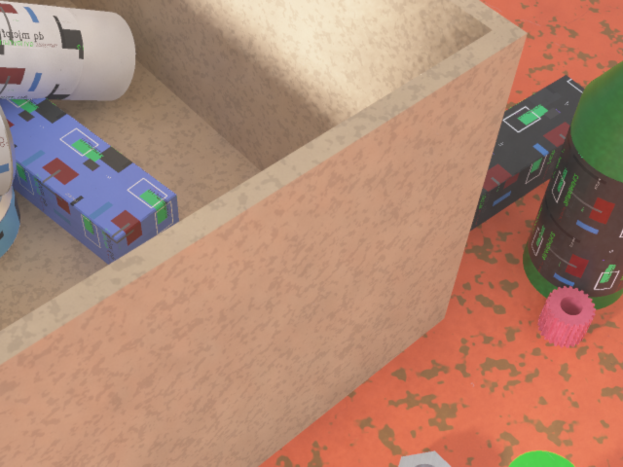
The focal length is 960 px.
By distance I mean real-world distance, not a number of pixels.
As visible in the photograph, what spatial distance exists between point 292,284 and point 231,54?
0.233 m

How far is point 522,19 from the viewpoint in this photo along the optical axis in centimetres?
75.8

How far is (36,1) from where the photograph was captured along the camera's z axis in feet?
2.367

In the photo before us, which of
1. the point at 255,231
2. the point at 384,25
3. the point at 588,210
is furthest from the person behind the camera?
the point at 588,210

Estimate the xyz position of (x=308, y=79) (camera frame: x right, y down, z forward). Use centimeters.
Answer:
(-0.2, -8.6, 53.6)

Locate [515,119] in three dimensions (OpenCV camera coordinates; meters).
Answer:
(0.136, -0.076, 0.637)

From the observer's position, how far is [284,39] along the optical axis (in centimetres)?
53.3

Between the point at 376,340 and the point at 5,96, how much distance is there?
0.916ft

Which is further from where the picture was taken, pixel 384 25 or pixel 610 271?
pixel 610 271

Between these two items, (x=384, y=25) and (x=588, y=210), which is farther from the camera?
(x=588, y=210)

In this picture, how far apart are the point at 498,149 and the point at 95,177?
255 millimetres

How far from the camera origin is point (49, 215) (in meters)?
0.603

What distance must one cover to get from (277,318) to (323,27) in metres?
0.170

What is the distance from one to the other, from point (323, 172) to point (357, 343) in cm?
16.4

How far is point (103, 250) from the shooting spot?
575 mm

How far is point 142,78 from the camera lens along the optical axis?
68.8 cm

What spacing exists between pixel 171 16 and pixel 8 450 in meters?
0.365

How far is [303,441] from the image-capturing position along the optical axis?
0.522 m

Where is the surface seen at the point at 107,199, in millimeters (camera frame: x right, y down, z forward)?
(-121, -20, 570)

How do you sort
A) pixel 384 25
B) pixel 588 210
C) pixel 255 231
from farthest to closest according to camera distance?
pixel 588 210 → pixel 384 25 → pixel 255 231

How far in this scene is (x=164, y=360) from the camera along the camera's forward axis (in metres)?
0.364

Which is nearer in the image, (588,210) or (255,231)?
(255,231)

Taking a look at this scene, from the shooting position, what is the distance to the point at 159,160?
0.640 meters
